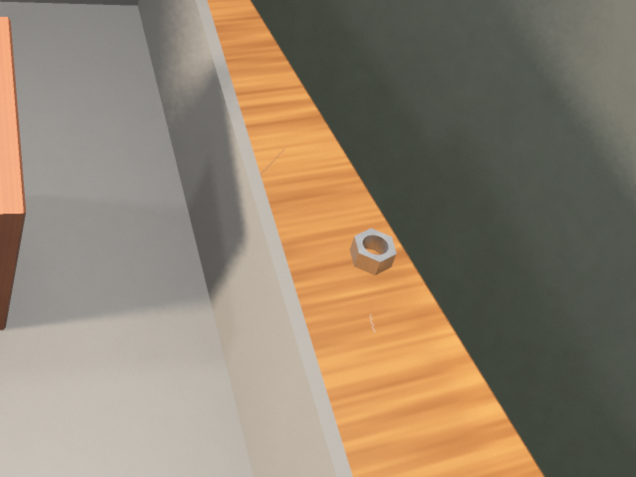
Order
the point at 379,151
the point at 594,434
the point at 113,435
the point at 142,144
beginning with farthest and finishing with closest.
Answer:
the point at 379,151
the point at 594,434
the point at 142,144
the point at 113,435

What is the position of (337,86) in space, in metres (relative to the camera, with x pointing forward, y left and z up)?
(0.903, -0.014, 0.113)

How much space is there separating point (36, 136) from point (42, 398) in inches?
5.14

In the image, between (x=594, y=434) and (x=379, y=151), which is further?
(x=379, y=151)

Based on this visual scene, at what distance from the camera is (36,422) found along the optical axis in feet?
1.32

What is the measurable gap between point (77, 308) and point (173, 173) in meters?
0.08

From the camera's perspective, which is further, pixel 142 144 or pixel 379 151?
pixel 379 151

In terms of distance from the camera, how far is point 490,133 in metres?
0.74

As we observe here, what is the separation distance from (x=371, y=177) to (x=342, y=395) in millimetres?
449

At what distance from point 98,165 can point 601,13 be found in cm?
28.7

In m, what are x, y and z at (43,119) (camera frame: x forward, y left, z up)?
(0.502, 0.114, 0.049)

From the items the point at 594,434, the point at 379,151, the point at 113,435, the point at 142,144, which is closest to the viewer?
the point at 113,435

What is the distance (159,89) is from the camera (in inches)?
20.84

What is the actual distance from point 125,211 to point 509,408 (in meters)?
0.37

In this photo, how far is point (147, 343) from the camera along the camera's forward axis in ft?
1.43

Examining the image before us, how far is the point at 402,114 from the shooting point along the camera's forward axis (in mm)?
824

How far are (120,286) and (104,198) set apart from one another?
0.05m

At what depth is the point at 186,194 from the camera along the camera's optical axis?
0.49 m

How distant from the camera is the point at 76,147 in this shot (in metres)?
0.49

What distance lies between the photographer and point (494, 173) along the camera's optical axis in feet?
2.42

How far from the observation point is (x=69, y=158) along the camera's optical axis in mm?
490

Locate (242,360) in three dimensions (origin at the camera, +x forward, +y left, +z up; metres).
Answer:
(0.414, 0.026, -0.042)

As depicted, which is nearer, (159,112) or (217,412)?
(217,412)
